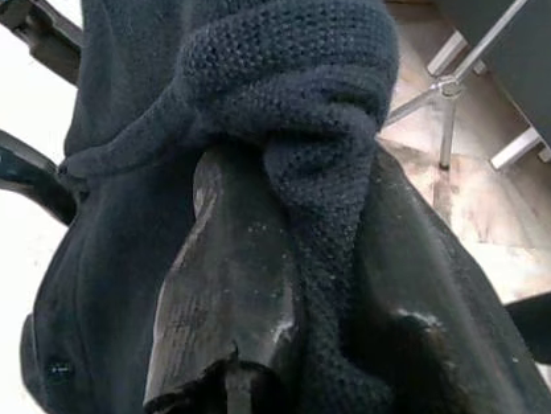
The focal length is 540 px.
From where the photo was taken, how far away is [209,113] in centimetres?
7.1

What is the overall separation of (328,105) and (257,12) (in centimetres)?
1.5

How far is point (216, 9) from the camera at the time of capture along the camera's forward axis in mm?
70

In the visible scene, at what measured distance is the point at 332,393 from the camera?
0.193 ft

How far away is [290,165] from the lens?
64mm

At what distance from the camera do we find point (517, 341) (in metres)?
0.065

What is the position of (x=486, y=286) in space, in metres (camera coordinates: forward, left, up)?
(0.064, -0.024, -0.009)

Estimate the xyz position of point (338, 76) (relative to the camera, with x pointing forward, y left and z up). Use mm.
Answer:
(64, -7, 16)

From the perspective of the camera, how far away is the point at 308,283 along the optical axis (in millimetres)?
60

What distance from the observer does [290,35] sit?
64 mm

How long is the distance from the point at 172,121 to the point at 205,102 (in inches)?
0.79

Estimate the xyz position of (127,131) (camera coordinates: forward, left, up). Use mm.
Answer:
(107, 30, 15)

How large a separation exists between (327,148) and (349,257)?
0.013 meters

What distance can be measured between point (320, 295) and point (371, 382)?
1.1 cm

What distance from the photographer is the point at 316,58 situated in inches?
2.53

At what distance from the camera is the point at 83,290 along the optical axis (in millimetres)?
148

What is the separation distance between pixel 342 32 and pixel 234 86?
0.015m
